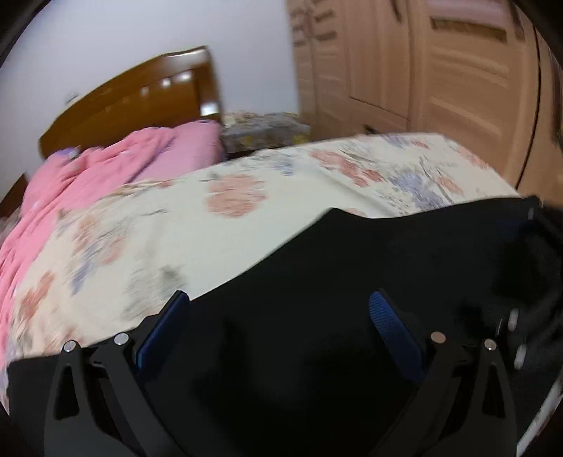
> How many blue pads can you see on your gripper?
Two blue pads
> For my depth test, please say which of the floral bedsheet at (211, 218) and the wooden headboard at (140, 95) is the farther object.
The more distant is the wooden headboard.
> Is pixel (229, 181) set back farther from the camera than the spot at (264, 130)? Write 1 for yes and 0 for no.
0
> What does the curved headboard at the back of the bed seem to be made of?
It seems to be made of polished brown wood.
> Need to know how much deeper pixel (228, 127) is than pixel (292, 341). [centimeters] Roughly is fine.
Looks like 120cm.
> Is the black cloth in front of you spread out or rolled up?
The black cloth is spread out over the bed.
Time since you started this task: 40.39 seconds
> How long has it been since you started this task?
40.39 seconds
